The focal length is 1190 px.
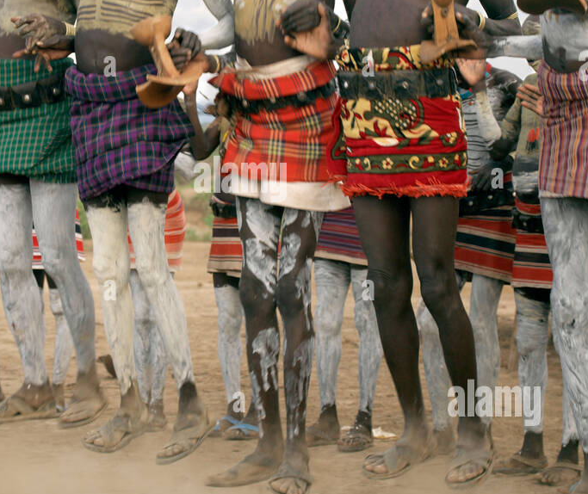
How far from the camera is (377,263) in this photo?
491 cm

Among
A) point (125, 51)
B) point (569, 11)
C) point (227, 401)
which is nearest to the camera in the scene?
point (569, 11)

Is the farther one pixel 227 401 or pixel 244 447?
pixel 227 401

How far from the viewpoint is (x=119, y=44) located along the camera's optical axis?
17.8ft

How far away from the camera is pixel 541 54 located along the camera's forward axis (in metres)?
4.75

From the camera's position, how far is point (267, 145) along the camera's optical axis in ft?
16.5

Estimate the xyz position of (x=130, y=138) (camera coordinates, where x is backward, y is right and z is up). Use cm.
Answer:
(-538, -74, 49)

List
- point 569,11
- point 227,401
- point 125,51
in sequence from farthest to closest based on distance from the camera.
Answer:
point 227,401
point 125,51
point 569,11

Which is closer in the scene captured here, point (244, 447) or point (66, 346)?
point (244, 447)

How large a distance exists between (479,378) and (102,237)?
189cm

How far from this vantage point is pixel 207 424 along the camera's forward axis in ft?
18.0

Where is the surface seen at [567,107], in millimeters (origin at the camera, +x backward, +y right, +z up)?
(-4623, 1051, 538)

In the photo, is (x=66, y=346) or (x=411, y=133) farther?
(x=66, y=346)

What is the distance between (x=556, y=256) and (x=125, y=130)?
2.00m

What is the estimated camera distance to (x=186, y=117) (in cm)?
549

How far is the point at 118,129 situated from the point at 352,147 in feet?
3.72

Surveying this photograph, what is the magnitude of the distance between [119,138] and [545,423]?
3.27m

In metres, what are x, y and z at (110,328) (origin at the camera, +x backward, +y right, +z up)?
(-5.67, -0.88, -0.39)

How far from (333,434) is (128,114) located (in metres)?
1.85

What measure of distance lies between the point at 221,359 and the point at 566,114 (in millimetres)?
2584

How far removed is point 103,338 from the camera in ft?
37.2

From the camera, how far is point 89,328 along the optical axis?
6.03 metres

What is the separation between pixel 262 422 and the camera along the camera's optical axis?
4.99 metres
